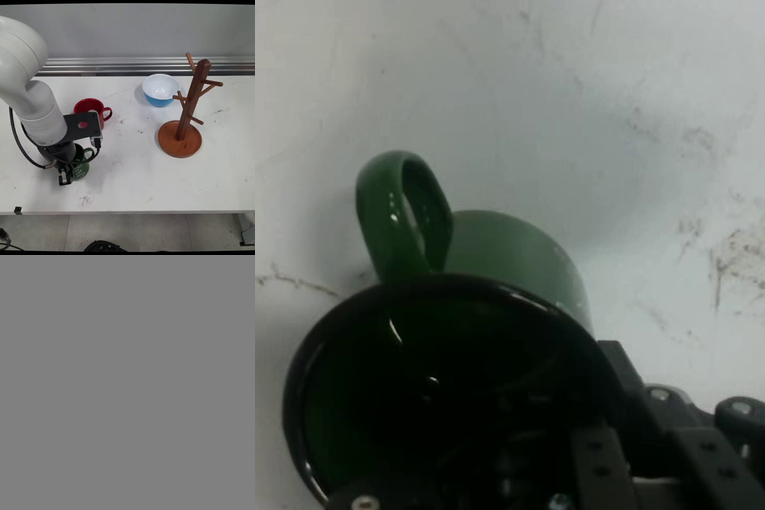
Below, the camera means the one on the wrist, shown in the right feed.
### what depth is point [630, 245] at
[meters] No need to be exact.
0.25 meters

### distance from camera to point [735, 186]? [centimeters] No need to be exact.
24 centimeters

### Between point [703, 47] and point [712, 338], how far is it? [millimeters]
110 millimeters

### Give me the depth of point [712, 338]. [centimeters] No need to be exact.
26 centimeters

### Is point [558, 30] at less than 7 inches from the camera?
nope

